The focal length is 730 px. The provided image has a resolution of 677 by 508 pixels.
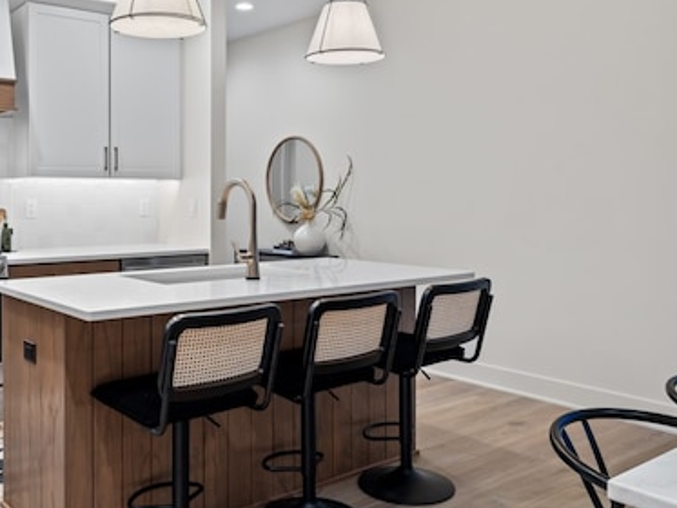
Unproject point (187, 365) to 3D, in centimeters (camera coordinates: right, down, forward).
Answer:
(-44, 32, 209)

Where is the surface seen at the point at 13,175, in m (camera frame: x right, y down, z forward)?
(-2.05, -0.49, 4.38)

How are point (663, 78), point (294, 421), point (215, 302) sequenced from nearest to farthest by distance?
point (215, 302), point (294, 421), point (663, 78)

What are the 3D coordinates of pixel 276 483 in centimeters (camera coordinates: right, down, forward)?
(-25, 91, 297)

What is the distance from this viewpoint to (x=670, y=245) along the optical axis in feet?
13.0

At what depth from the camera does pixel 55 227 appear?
182 inches

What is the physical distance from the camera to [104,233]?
15.9 feet

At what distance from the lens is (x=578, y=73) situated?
4.25 metres

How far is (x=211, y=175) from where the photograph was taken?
15.2ft

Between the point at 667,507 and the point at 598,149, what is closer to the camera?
the point at 667,507

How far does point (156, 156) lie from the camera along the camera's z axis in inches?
185

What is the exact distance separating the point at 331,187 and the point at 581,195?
6.82ft

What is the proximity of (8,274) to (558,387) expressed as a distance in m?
3.20

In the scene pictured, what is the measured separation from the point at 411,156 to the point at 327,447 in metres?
2.56

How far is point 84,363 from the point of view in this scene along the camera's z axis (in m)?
2.37

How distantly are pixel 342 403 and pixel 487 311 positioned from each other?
736 millimetres

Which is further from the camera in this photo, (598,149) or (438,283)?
(598,149)

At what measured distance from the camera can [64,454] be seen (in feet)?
7.67

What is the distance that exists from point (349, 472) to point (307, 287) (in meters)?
1.01

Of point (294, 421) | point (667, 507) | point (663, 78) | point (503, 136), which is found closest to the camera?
point (667, 507)

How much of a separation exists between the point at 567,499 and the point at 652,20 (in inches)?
96.8

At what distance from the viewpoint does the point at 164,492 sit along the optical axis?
2.61 metres

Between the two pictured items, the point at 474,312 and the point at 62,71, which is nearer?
the point at 474,312
